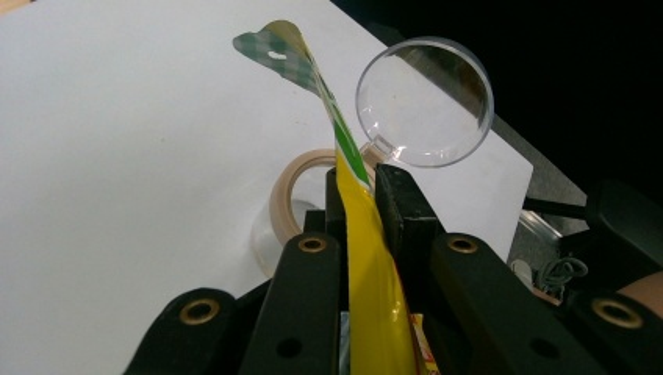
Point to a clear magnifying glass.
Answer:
(422, 105)

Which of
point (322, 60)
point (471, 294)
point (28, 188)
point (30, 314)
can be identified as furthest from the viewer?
point (322, 60)

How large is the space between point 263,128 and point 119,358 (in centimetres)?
20.9

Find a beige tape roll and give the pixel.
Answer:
(293, 191)

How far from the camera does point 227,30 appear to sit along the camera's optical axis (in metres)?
0.352

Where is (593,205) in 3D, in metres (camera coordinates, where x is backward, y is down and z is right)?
(-0.369, 0.019, 0.287)

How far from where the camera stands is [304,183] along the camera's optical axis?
0.316 m

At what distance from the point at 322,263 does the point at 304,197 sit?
24.1 cm

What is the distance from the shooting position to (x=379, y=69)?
0.638ft

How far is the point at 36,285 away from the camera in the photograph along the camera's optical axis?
0.707ft

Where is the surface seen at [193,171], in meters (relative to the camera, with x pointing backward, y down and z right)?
(-0.282, -0.014, -0.115)

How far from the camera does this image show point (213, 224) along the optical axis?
0.271 metres

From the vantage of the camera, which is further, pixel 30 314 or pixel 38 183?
pixel 38 183

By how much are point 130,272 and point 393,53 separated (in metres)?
0.226

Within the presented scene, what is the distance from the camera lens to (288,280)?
6.5 centimetres

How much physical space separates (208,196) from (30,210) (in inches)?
4.55

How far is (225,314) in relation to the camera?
5.9 cm

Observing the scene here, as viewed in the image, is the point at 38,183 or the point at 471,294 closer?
the point at 471,294

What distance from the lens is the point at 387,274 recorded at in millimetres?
79
